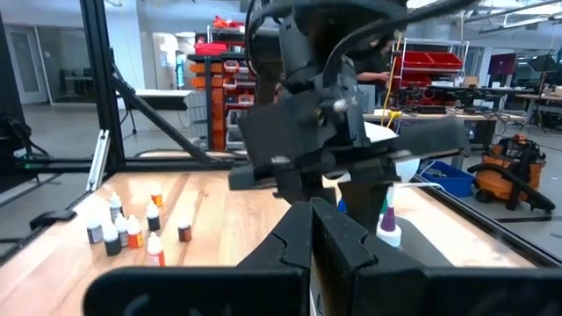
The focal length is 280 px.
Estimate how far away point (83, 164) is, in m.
0.708
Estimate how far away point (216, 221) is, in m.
0.496
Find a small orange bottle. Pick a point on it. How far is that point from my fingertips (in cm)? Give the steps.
Where the fingertips would meet: pixel (310, 207), depth ≈ 10.9 cm
Small orange bottle: pixel (133, 224), depth ≈ 40.7 cm
Ahead = object depth - fingertip depth = 40.7 - 10.9 = 29.8 cm
Right of the fingertips ≈ -22.6 cm
Down from the fingertips ≈ 7.5 cm
Straight-line distance = sqrt(ahead^2 + right^2 + down^2) = sqrt(29.8^2 + (-22.6)^2 + 7.5^2) = 38.1 cm
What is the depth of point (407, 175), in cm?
49.4
